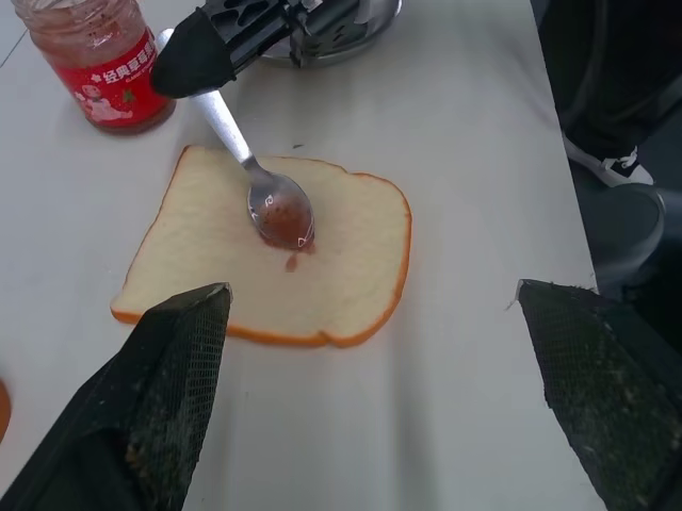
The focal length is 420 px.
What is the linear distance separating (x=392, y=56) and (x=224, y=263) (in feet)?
0.643

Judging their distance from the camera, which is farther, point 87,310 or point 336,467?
point 87,310

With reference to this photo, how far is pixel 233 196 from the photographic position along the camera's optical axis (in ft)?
0.755

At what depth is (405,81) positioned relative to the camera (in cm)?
28.9

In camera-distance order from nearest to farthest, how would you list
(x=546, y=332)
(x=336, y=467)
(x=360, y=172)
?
(x=546, y=332) → (x=336, y=467) → (x=360, y=172)

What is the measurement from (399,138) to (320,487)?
0.644 ft

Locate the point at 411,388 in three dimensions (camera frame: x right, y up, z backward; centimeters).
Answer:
(3.3, -5.8, -19.0)

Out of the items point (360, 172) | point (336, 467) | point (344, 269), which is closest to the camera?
point (336, 467)

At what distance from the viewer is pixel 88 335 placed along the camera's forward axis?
207 millimetres

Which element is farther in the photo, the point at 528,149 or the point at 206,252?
the point at 528,149

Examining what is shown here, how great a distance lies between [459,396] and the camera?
0.616 feet

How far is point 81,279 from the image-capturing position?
22.2cm

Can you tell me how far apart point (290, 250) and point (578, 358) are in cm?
15.4

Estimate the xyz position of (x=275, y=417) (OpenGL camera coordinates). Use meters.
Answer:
(-0.028, -0.070, -0.186)

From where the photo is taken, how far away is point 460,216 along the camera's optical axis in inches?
9.24

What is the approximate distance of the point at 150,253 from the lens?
22.3cm

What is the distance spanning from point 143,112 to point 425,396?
230mm

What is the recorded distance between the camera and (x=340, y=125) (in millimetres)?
270

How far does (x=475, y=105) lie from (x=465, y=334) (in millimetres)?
158

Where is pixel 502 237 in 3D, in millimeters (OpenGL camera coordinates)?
(88, 11, -227)

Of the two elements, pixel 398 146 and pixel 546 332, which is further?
pixel 398 146

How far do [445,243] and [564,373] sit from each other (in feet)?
0.492

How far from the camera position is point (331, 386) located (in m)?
0.192
